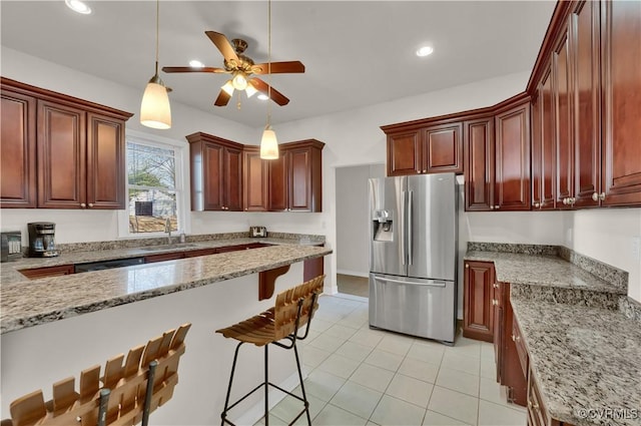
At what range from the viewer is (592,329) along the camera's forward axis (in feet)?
4.19

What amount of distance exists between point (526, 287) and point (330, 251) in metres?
1.32

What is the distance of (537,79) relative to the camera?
2186 mm

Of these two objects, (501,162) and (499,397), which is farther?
(501,162)

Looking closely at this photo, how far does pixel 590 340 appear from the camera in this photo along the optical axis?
3.80 feet

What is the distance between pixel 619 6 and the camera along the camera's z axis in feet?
3.18

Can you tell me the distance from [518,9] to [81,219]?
15.5ft

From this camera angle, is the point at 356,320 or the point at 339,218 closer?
the point at 356,320

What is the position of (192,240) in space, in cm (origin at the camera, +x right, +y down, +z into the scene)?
(-197, 42, 427)

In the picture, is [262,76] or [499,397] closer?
[499,397]

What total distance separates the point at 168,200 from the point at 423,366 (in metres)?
3.91

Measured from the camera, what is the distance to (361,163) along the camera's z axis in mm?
4371

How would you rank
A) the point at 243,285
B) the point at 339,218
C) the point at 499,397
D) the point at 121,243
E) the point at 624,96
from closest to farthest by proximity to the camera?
the point at 624,96
the point at 243,285
the point at 499,397
the point at 121,243
the point at 339,218

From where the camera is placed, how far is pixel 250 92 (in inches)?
103

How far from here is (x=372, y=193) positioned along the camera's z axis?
3314mm

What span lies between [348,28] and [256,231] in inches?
144

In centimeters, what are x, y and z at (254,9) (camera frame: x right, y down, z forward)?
(-52, -162, 220)

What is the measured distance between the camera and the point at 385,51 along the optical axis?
2785 millimetres

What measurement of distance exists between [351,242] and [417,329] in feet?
10.1

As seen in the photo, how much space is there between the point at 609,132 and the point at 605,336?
87 centimetres

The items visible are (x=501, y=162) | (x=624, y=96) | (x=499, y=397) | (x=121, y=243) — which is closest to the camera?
(x=624, y=96)

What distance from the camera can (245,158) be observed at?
4711 mm

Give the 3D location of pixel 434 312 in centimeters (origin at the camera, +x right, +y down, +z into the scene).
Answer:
(123, 107, 299)
